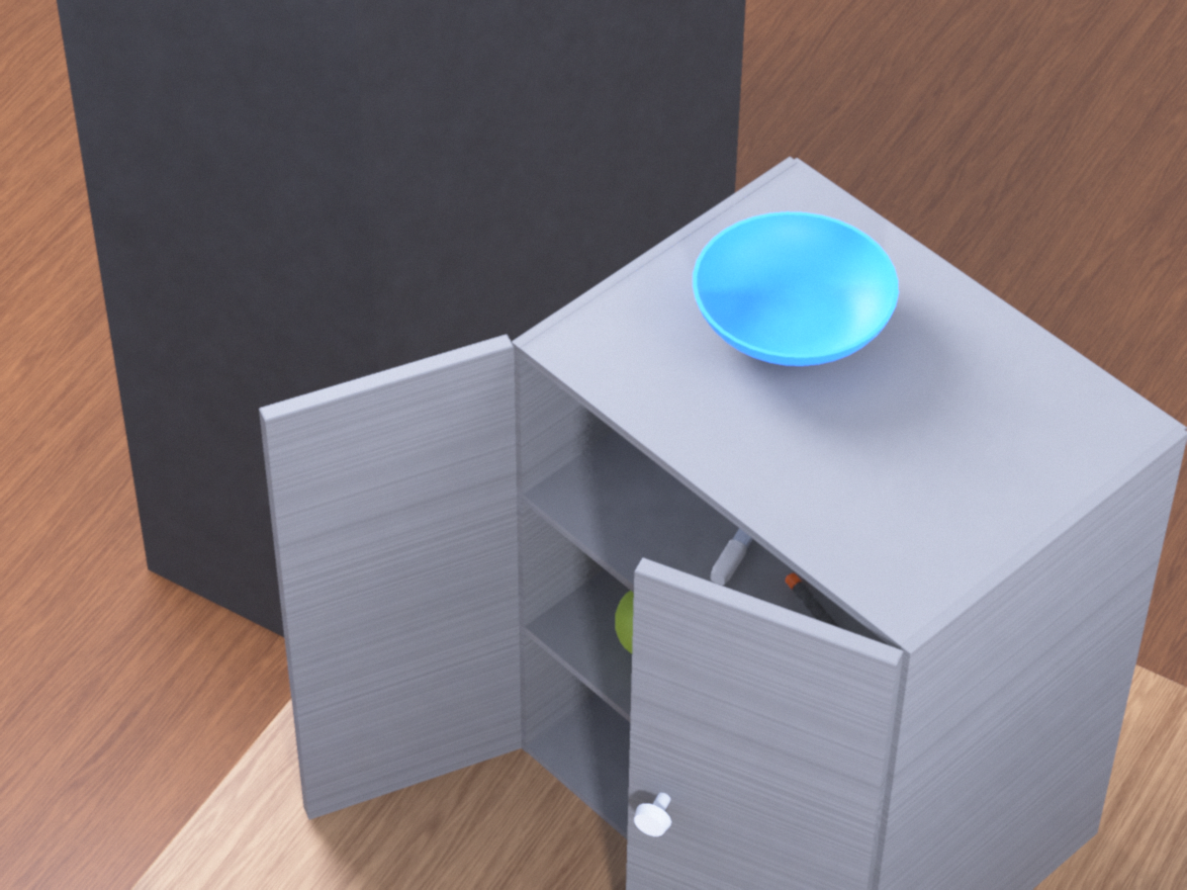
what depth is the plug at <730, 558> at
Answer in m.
About 2.30 metres.

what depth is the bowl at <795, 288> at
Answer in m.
About 2.27 metres.

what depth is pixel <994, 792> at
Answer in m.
About 2.32 metres.

